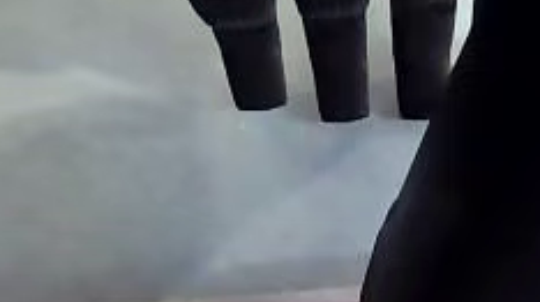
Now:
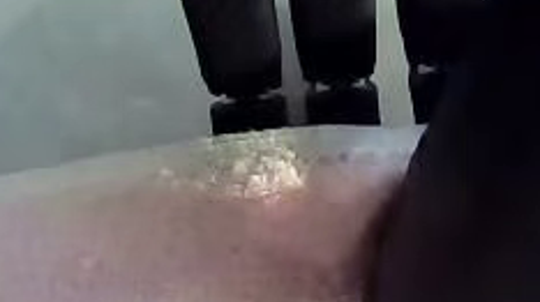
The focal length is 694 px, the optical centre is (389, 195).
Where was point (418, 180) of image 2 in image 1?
on the gripper
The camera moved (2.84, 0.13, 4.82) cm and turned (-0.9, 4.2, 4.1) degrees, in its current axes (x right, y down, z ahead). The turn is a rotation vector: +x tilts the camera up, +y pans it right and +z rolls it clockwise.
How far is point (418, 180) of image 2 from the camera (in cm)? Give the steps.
In image 1: it moves with the camera, so can't triangulate
Depth ≈ 7.8 cm
